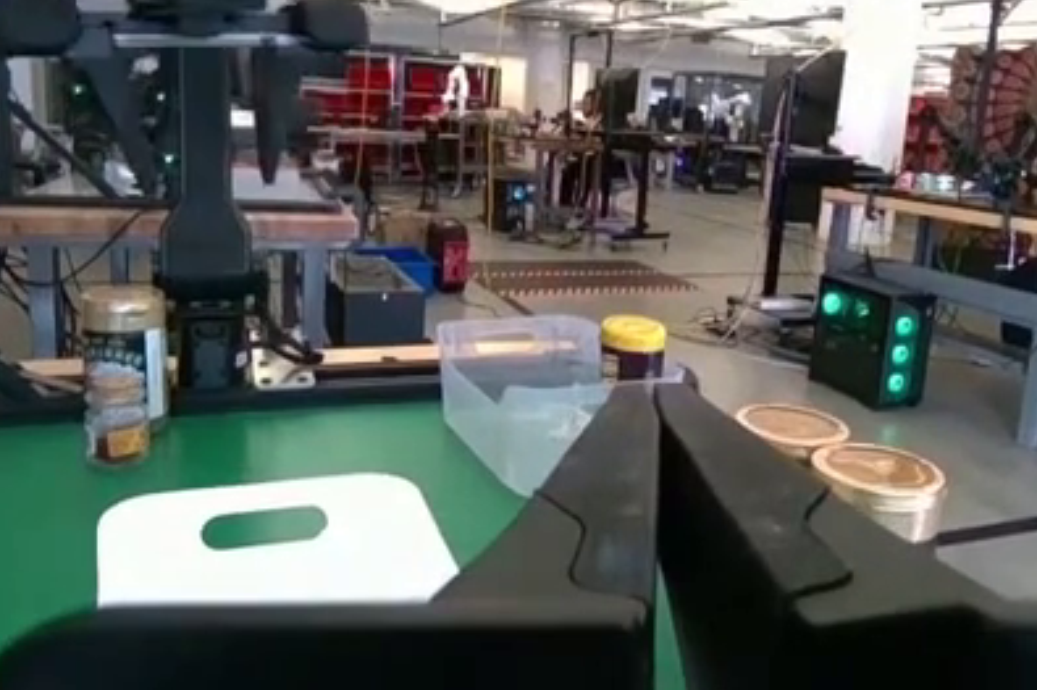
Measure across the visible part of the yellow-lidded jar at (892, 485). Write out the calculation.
Actual span: about 5.4 cm
Edge pixels: (829, 449), (938, 512)
Span in pixels = sqrt((938 - 829)^2 + (512 - 449)^2) = 126 px
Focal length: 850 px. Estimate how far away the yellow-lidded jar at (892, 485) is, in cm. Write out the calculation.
Distance from the camera = focal length * actual span / span in pixels = 850 * 5.4 / 126 = 36.4 cm
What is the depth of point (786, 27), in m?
5.61
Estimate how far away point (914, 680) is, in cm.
4.1
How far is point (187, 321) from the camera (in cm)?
71.1
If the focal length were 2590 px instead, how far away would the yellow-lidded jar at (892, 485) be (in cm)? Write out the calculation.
Distance from the camera = focal length * actual span / span in pixels = 2590 * 5.4 / 126 = 111.0 cm
